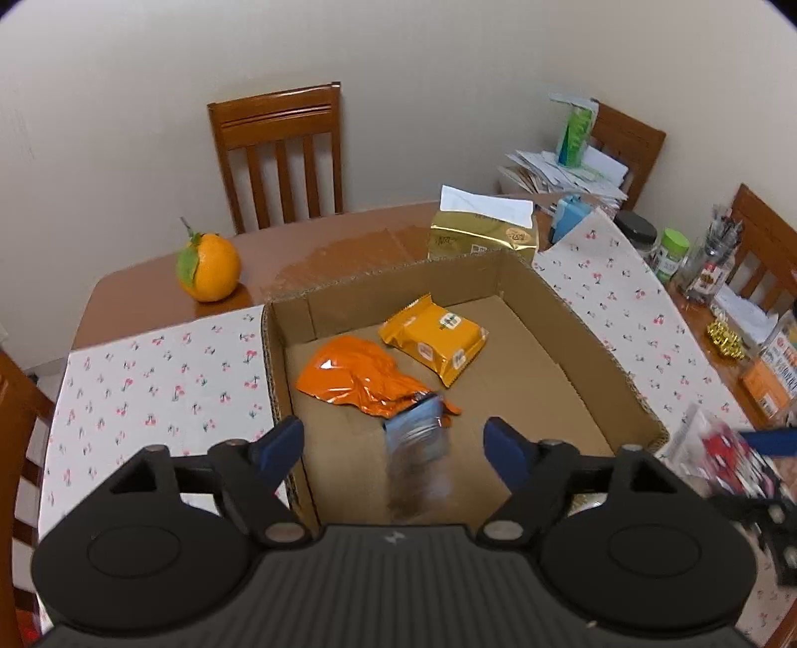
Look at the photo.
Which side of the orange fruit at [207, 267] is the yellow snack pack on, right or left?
right
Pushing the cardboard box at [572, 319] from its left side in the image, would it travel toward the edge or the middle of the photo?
the edge
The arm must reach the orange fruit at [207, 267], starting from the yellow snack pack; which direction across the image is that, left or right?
left
